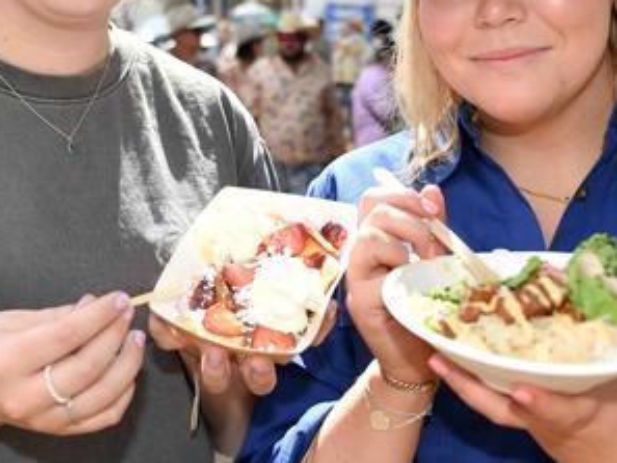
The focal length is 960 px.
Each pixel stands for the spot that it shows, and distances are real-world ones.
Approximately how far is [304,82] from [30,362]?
23.0ft

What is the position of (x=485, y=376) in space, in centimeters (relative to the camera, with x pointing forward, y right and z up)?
(130, 23, -19)

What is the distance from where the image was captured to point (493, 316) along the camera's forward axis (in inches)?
52.9

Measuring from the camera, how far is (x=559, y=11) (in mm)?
1591

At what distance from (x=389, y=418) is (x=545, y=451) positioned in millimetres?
260

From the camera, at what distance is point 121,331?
4.75 ft

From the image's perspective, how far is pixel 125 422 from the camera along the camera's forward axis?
69.8 inches

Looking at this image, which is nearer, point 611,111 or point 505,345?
point 505,345

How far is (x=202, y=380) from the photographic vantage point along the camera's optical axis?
1.77 metres

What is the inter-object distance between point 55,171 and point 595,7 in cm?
98

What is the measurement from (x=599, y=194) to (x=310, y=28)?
22.6 feet

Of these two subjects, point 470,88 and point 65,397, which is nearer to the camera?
point 65,397

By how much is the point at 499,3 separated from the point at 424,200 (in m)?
0.37

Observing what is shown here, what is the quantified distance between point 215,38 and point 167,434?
1771cm

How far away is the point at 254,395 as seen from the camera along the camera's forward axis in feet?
6.45

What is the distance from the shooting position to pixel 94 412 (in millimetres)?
1439

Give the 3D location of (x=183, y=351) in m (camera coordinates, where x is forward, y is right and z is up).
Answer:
(1.81, -0.23, -0.22)

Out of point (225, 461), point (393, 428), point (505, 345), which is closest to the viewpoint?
point (505, 345)

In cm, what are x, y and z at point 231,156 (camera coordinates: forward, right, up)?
(203, -16, 16)

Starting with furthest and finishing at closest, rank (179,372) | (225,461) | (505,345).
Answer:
(225,461) > (179,372) > (505,345)

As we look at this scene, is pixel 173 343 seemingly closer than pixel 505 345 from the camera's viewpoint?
No

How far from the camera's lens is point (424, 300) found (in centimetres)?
144

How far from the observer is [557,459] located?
56.9 inches
